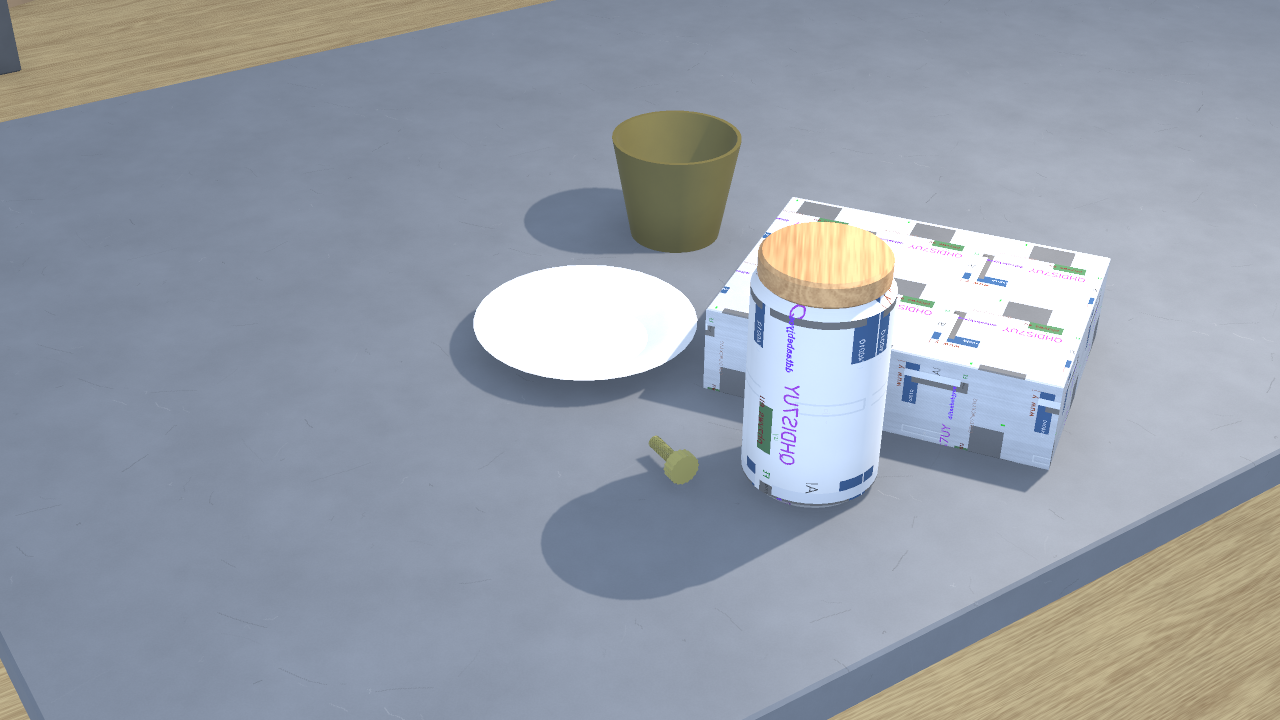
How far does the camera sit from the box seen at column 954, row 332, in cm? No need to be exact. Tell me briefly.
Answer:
Somewhere near 95 cm.
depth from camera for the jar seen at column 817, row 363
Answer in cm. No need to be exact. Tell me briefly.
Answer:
84 cm or so.
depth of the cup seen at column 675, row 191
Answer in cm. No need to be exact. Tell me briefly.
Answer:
Roughly 111 cm.
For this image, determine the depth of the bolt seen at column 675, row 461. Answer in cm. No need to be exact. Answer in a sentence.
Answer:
That's 91 cm.
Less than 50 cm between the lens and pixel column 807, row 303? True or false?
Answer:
false
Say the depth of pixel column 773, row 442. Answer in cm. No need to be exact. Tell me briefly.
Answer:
Somewhere near 88 cm.
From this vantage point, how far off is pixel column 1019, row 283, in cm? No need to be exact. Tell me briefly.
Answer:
Maybe 100 cm.
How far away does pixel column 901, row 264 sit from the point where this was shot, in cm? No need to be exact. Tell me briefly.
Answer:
Maybe 102 cm.
